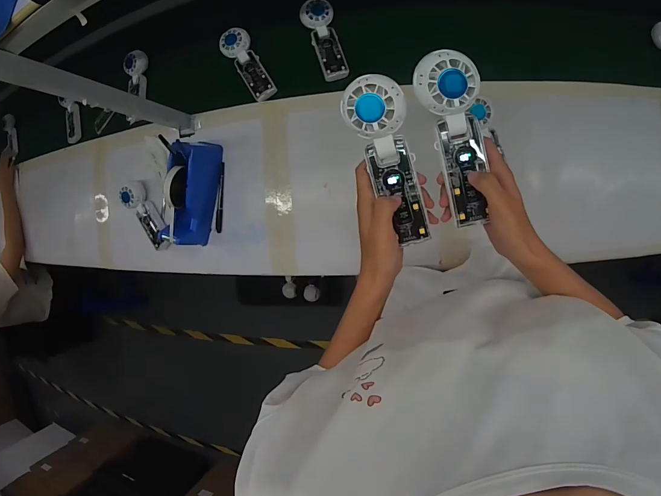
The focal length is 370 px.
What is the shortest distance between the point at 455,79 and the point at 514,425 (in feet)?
0.926

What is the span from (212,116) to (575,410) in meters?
0.750

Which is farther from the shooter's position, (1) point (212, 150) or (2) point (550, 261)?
(1) point (212, 150)

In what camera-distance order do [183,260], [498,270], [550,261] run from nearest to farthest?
[550,261] < [498,270] < [183,260]

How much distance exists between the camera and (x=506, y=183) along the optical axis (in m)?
0.319

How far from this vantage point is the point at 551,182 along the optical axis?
21.94 inches

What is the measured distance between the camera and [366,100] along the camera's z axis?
319 millimetres

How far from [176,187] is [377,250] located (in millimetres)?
452

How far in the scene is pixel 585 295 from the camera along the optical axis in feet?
1.098

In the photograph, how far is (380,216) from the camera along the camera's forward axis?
0.347 meters

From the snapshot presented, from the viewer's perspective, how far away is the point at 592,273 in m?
1.157

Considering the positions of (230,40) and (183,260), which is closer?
(230,40)

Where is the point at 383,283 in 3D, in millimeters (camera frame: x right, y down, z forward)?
(52, 36, 371)

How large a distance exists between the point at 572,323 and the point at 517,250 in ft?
0.300

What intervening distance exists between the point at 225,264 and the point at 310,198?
0.226 m

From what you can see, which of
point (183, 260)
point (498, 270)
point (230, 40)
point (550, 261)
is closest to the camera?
point (550, 261)

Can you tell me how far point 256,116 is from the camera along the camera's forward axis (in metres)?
0.683

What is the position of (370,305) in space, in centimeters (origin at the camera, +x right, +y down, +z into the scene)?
(4.1, 6.0, 38.3)

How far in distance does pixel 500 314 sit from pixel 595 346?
0.363 feet

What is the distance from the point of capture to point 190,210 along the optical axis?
677 mm

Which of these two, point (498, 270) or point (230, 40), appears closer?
point (498, 270)

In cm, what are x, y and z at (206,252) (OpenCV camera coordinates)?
(-26.0, 1.4, 74.9)

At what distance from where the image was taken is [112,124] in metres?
0.794
